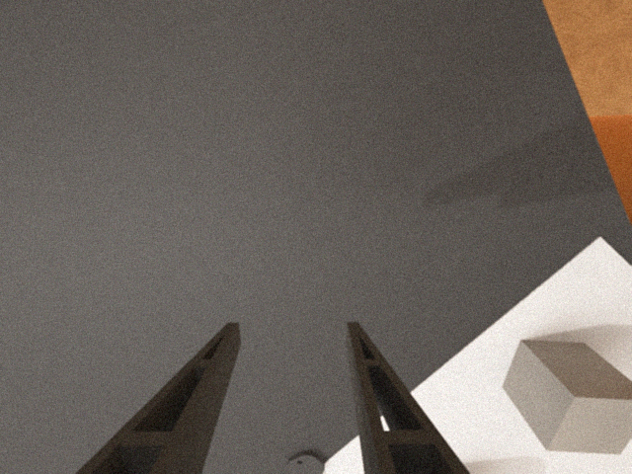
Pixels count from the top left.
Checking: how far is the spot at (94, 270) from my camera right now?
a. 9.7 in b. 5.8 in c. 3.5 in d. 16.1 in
b

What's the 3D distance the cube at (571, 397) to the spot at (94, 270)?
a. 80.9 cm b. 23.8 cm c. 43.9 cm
b

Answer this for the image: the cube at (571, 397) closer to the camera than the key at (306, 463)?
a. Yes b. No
a

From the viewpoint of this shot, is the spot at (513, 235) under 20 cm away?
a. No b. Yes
b

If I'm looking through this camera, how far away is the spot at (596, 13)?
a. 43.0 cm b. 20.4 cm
a

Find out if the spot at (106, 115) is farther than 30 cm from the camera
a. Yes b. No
b

